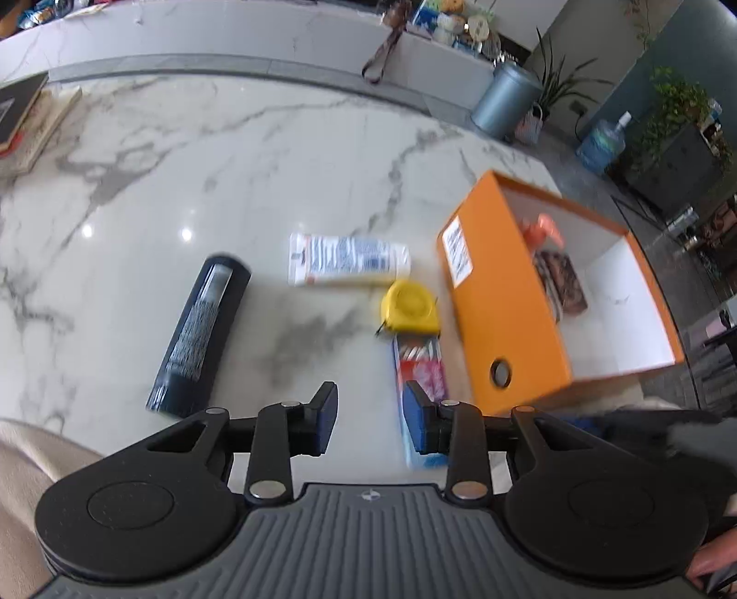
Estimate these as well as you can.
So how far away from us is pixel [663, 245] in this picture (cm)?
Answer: It's 211.8 centimetres away.
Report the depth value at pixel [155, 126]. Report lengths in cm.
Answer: Its depth is about 34.4 centimetres.
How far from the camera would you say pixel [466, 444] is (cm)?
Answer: I'd estimate 7.7 centimetres.
